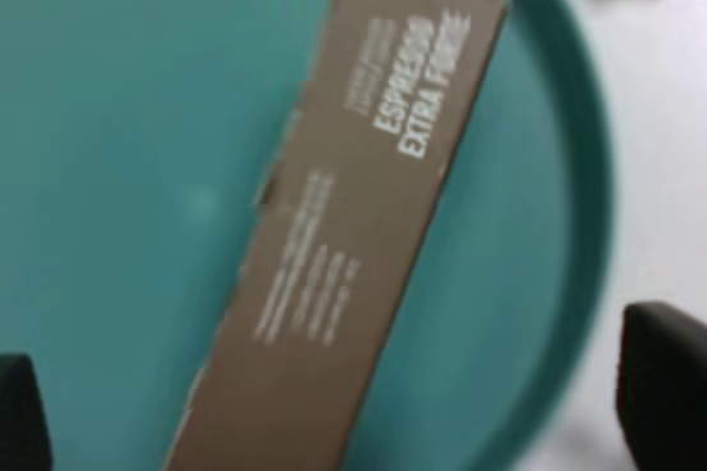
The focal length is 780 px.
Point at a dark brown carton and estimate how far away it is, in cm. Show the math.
Pixel: (350, 191)
Opposite edges: (262, 206), (413, 261)
Apparent size = √((413 − 262)² + (261 − 206)²) = 161 px
Physical size ≈ 3.0 cm
Distance = focal length × physical size ÷ apparent size = 780 × 3.0 ÷ 161 = 14.5 cm
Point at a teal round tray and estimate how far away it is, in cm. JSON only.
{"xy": [110, 16], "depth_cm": 21.5}
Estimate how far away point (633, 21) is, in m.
0.20
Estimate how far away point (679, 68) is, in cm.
20.2
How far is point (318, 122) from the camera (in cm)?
14.5
